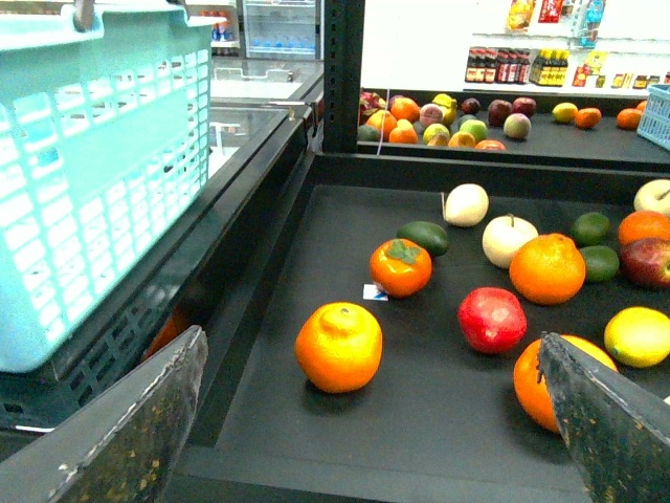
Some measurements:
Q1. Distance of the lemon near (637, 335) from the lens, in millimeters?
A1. 502 mm

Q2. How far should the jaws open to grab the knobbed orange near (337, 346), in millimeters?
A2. 100 mm

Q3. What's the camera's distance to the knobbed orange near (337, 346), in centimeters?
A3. 45.3 cm

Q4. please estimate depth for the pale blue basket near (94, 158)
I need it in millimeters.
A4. 284 mm

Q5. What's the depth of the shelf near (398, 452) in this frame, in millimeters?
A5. 425 mm

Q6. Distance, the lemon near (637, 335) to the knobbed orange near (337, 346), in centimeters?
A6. 36.7 cm

